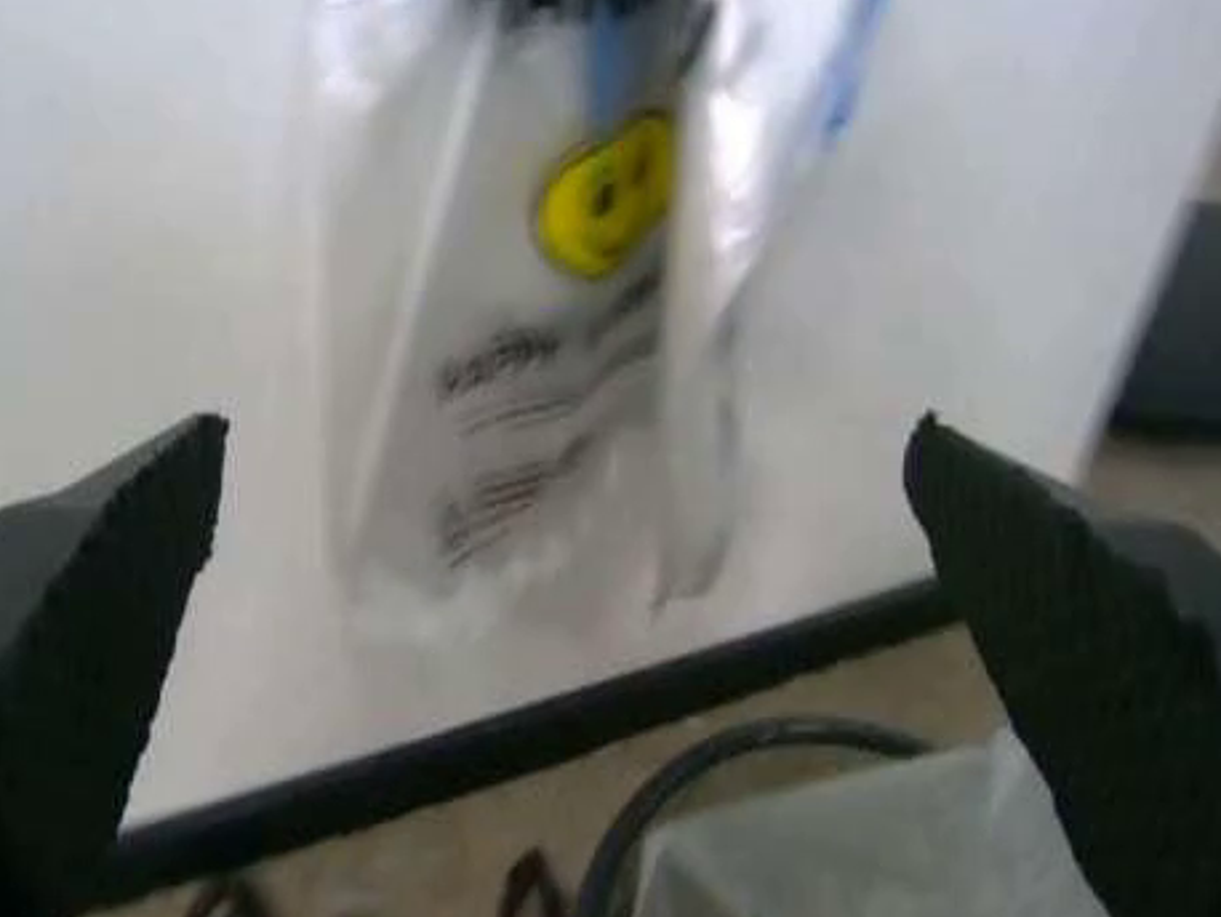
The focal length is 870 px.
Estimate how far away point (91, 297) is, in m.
0.40
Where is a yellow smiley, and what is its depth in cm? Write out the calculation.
Position in the image: (606, 198)
Endpoints: (572, 152), (651, 231)
Size in the image = sqrt((651 - 572)**2 + (231 - 152)**2) = 112 px
Physical size ~ 5.7 cm
Depth = focal length * physical size / size in the image = 870 * 5.7 / 112 = 44.3 cm
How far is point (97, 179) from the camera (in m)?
0.38
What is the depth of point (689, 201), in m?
0.39
